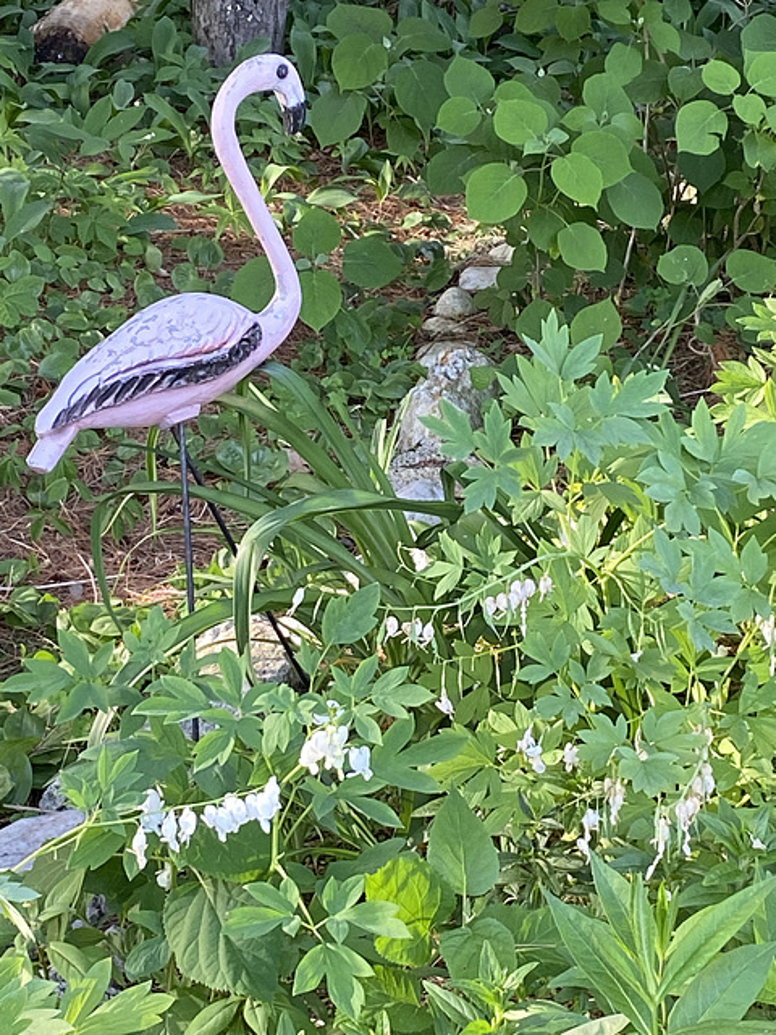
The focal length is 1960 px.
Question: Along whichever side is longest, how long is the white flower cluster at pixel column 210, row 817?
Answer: I make the white flower cluster at pixel column 210, row 817 about 0.4 ft.

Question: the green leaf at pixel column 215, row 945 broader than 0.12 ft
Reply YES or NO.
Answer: YES

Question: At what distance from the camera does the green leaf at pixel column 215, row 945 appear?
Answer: 6.0 ft from the camera.

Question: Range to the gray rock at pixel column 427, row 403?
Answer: Looks like 11.5 ft.

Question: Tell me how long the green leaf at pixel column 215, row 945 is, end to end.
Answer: 0.4 ft or so.

